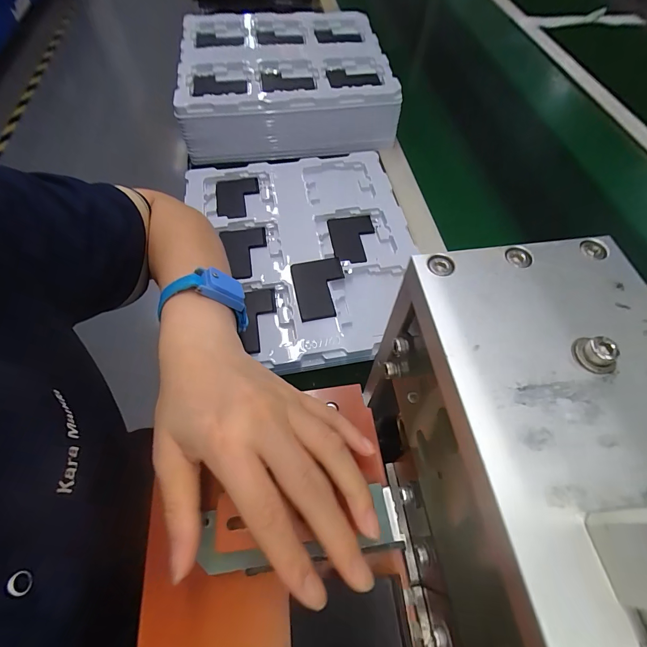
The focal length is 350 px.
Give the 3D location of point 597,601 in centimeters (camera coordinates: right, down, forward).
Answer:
(6.1, 6.2, 7.8)

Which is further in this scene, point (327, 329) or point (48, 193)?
point (327, 329)

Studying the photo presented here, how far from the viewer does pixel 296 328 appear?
1.222ft

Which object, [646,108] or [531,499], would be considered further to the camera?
[646,108]

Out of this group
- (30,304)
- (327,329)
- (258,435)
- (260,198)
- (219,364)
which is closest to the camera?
(258,435)

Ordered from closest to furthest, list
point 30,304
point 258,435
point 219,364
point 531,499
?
point 531,499, point 258,435, point 219,364, point 30,304

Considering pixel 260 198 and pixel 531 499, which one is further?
pixel 260 198

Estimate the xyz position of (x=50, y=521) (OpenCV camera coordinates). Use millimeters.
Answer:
(-158, 114, 202)

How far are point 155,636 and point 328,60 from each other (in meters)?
0.70

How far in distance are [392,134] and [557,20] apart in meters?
0.76

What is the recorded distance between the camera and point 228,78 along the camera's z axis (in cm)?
53.2

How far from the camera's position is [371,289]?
41.0 cm

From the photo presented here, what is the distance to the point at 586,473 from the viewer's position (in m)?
0.09

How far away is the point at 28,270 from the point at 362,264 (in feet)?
1.00

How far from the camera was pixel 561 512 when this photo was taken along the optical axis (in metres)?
0.09

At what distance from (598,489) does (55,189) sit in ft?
1.14

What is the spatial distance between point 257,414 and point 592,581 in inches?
5.45

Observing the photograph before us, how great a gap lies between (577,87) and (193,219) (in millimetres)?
1402

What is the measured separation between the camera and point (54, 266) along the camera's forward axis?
0.24 metres

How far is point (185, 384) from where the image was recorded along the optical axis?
0.20 meters

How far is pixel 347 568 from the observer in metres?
0.16

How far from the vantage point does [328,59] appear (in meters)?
0.56

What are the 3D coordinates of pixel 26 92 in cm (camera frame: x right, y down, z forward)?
(-169.7, -131.8, 200.0)
